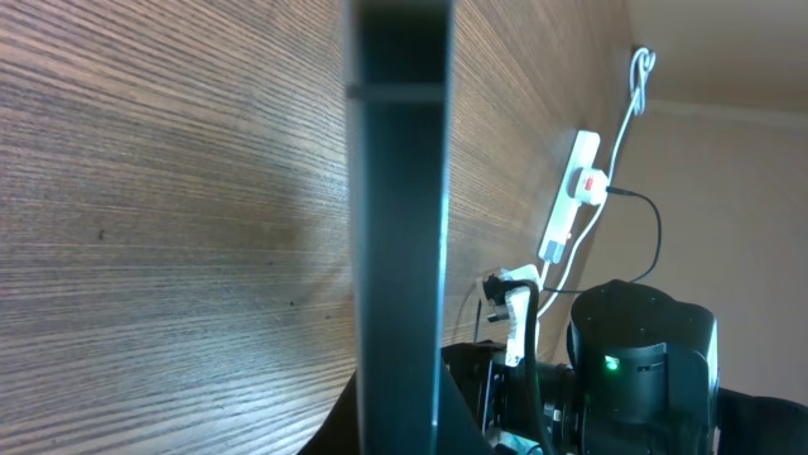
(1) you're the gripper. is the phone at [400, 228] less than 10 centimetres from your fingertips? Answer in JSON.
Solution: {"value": true}
